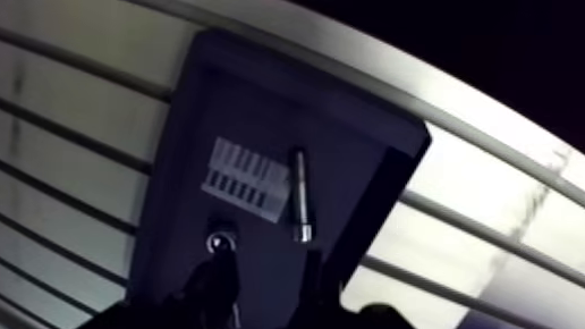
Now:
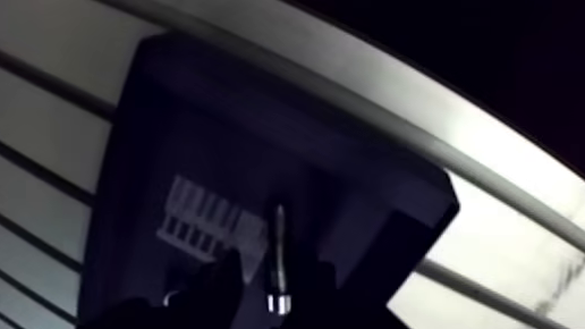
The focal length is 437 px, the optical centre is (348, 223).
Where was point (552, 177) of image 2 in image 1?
[507, 121]
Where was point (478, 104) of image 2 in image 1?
[443, 69]
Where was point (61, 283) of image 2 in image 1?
[113, 246]
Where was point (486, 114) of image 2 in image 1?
[450, 76]
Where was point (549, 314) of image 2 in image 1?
[522, 240]
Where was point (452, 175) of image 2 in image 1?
[429, 124]
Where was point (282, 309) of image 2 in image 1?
[305, 237]
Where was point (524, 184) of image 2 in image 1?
[485, 128]
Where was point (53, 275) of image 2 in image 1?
[105, 239]
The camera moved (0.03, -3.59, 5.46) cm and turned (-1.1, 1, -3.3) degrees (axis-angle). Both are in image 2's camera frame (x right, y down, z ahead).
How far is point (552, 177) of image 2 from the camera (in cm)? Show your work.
Same point in image 1: (507, 121)
Lens distortion: too large to triangulate
Depth ≈ 17.1 cm
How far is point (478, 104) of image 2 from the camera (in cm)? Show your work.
Same point in image 1: (443, 69)
Lens distortion: too large to triangulate
Depth ≈ 15.9 cm
